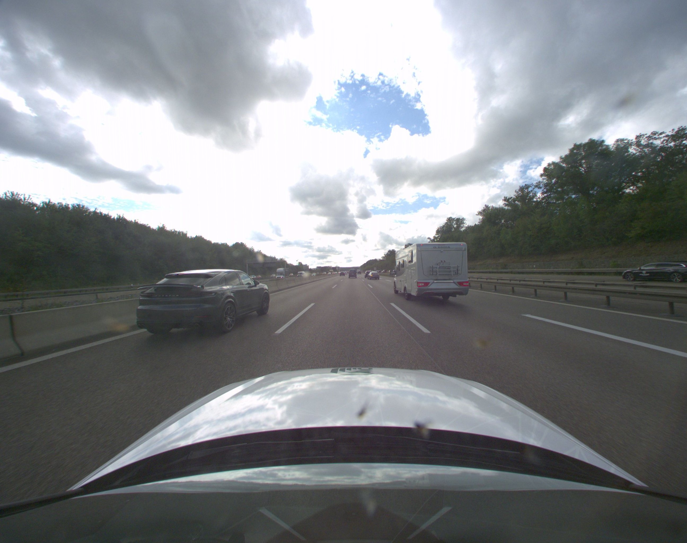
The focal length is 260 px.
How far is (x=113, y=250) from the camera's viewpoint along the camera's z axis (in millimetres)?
55403

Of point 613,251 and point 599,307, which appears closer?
point 599,307

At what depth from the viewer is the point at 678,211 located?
77.8 ft

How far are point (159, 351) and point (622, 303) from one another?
1597 cm

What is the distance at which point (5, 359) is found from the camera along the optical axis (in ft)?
15.6

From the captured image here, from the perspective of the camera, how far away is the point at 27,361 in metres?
4.69

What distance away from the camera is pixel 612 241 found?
29335 mm

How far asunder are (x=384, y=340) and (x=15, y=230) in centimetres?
6413

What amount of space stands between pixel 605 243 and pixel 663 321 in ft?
106

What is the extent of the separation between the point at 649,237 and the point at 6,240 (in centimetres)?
8496

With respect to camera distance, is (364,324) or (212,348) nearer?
(212,348)

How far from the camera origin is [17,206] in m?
45.1

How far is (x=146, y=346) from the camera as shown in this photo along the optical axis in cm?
415

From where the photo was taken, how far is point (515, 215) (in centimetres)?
5406

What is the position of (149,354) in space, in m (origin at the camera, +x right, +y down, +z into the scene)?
(-3.22, 1.35, 4.16)

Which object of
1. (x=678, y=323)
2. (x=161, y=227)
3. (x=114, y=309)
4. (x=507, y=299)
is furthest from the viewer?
(x=161, y=227)

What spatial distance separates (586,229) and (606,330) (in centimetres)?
3646

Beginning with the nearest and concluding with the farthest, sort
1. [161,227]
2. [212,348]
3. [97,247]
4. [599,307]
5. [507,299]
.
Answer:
[212,348]
[599,307]
[507,299]
[97,247]
[161,227]

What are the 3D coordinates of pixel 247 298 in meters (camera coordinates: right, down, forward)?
(-3.15, 0.89, 8.08)

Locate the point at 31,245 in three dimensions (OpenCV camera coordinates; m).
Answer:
(-51.10, -3.90, 41.46)

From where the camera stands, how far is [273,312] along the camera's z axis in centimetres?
967

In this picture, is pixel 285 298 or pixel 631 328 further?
pixel 285 298

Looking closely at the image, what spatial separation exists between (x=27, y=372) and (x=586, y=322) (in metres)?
12.0
